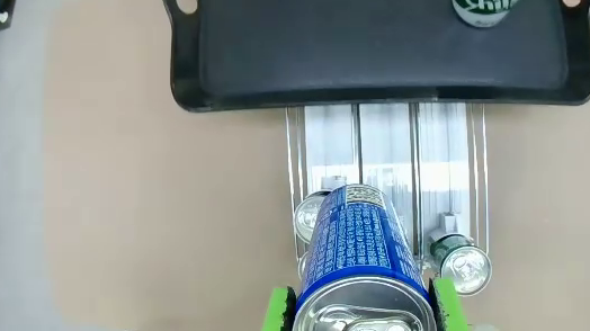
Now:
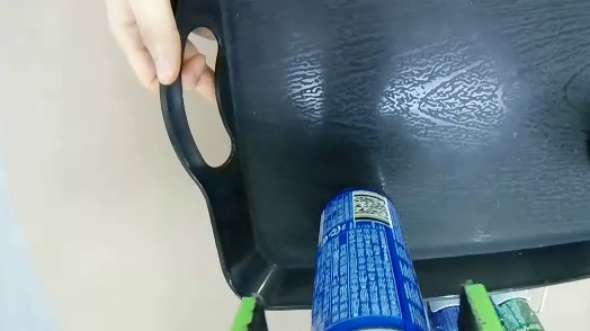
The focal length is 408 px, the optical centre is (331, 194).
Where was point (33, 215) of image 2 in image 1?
[54, 168]
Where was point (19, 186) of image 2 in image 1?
[50, 142]
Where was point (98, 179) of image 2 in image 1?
[113, 134]
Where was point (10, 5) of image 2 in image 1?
[78, 3]
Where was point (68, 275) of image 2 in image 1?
[68, 226]
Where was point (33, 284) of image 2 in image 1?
[43, 327]
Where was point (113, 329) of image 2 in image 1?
[94, 285]
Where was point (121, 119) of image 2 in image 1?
[140, 86]
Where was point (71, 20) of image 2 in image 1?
[120, 15]
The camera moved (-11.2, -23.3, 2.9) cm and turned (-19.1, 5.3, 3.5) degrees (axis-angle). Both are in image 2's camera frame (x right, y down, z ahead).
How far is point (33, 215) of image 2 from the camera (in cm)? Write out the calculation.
In image 1: (54, 168)
Lens distortion: too large to triangulate
Estimated depth ~ 48.5 cm
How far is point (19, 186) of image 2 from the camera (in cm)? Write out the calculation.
In image 1: (50, 142)
Lens distortion: too large to triangulate
Estimated depth ~ 46.7 cm
